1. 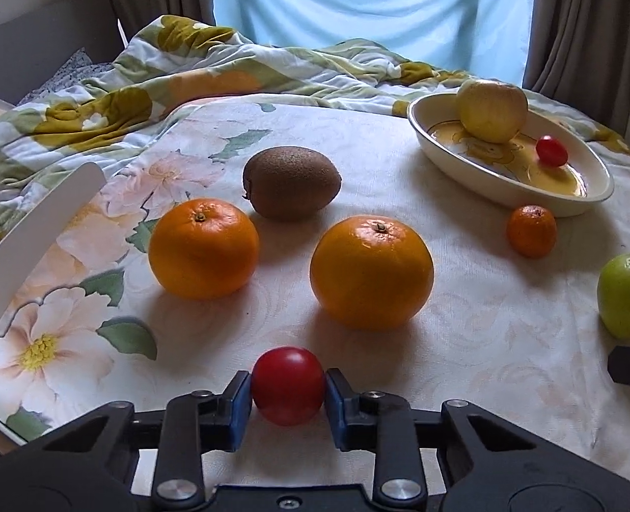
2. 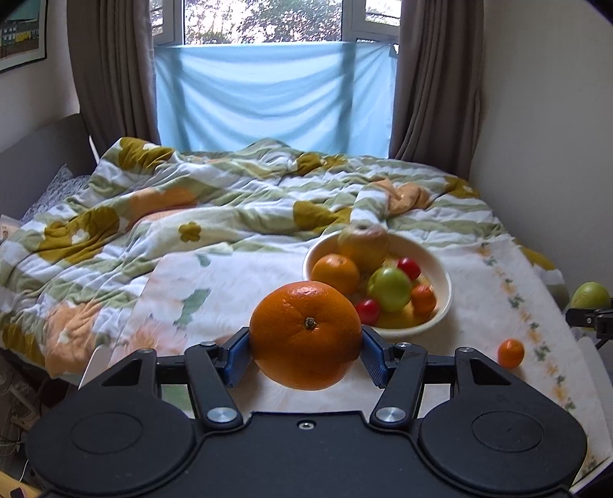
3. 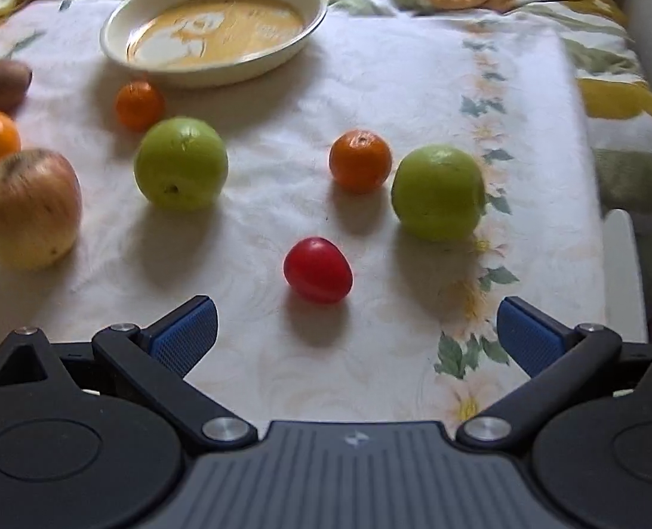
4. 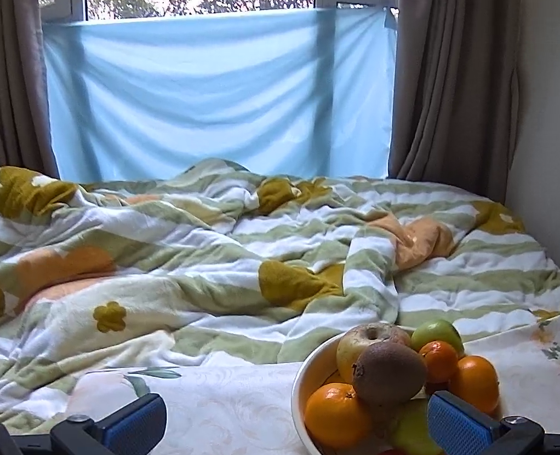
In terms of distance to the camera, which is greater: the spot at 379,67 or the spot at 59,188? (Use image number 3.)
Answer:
The spot at 379,67
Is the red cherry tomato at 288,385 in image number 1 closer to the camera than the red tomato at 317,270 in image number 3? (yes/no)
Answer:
Yes
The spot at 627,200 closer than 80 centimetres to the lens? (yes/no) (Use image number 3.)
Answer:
Yes
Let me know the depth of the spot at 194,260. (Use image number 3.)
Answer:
About 23.4 centimetres
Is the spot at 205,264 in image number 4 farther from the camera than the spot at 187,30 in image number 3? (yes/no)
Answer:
Yes
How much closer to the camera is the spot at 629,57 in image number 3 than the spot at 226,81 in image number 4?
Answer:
77.0 centimetres
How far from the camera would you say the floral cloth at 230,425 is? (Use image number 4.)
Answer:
About 33.6 centimetres
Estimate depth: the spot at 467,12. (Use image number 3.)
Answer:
About 74.3 centimetres
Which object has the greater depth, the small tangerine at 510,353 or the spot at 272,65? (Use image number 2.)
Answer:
The spot at 272,65
